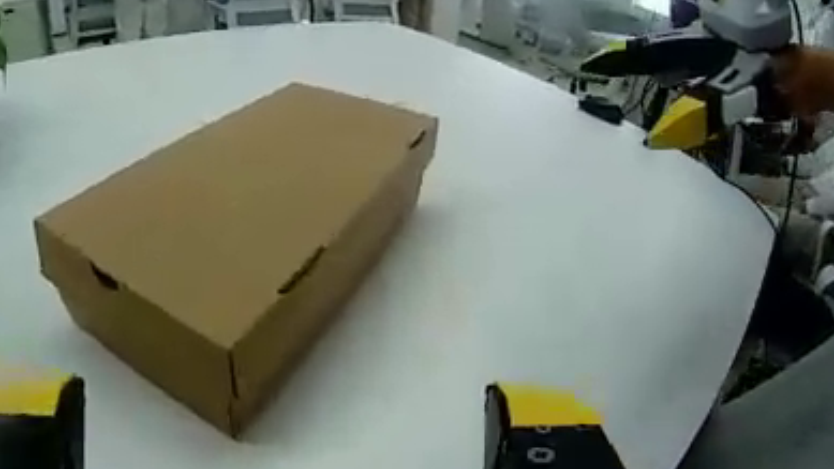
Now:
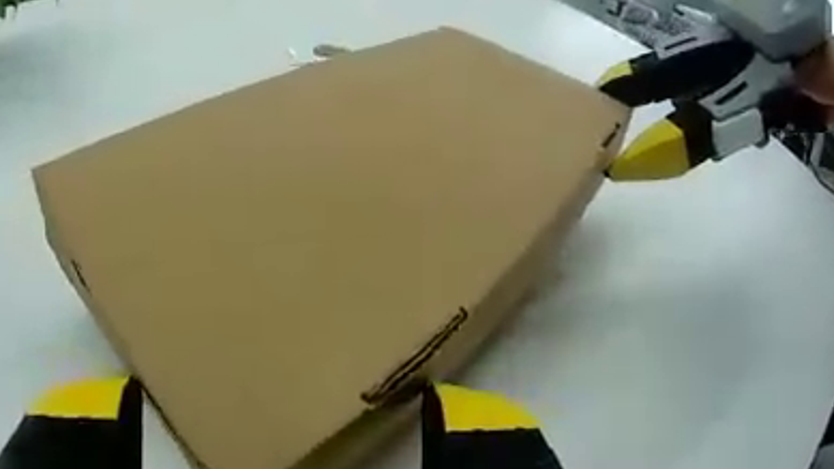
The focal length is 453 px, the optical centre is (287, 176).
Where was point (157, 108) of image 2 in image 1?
[97, 174]
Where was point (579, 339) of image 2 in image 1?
[442, 328]
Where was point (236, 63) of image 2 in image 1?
[161, 132]
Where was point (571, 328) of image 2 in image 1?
[435, 321]
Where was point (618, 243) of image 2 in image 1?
[483, 253]
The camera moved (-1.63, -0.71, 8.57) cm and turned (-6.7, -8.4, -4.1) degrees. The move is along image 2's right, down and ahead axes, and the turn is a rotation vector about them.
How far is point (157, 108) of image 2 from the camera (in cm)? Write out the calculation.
Match in image 1: (97, 174)
Lens distortion: too large to triangulate
Depth ≈ 40.5 cm
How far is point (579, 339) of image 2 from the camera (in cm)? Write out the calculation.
Match in image 1: (442, 328)
Lens distortion: too large to triangulate
Depth ≈ 20.0 cm
